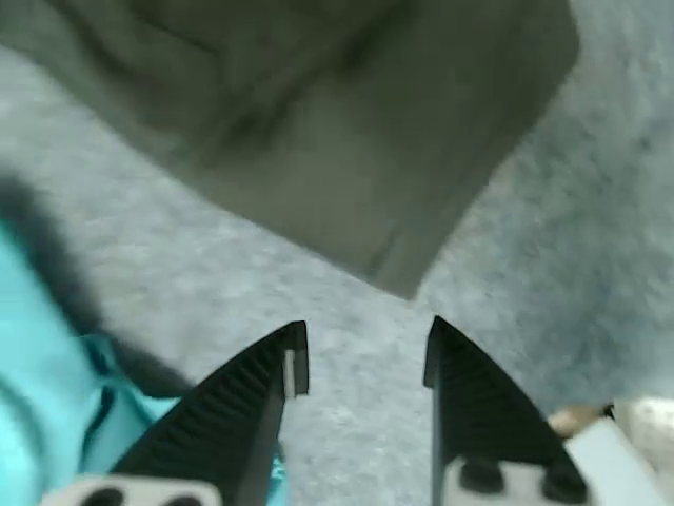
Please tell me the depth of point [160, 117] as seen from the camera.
~5.5 in.
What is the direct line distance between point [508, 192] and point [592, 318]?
~2.3 in.
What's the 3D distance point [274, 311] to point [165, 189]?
~2.2 in.
